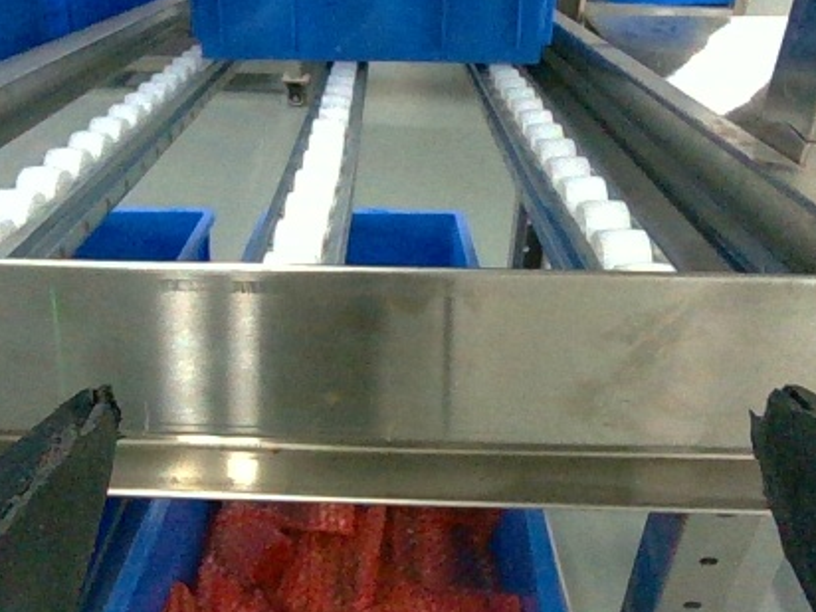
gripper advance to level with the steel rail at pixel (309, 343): 13.5 centimeters.
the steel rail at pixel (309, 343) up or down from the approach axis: Down.
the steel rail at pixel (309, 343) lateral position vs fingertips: Left by 2.8 centimeters.
